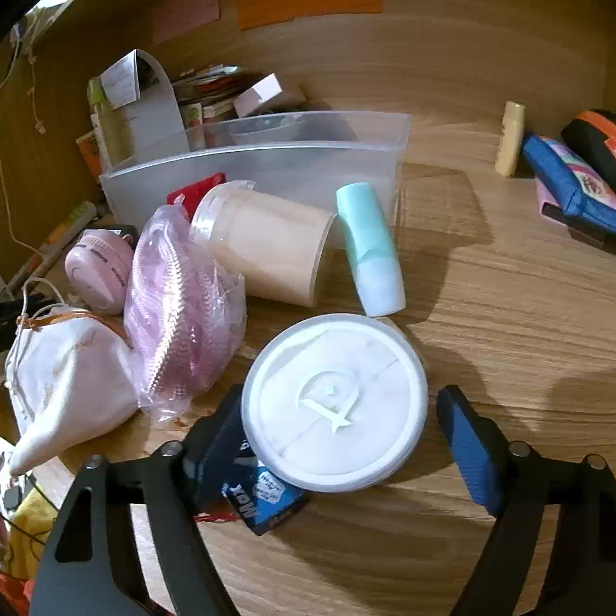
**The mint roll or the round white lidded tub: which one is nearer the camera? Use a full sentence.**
Between the mint roll and the round white lidded tub, the one that comes first in depth is the round white lidded tub.

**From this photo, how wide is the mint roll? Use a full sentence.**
The real width of the mint roll is roughly 2.5 cm.

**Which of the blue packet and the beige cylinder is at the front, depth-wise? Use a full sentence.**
In the depth comparison of the blue packet and the beige cylinder, the closer one is the blue packet.

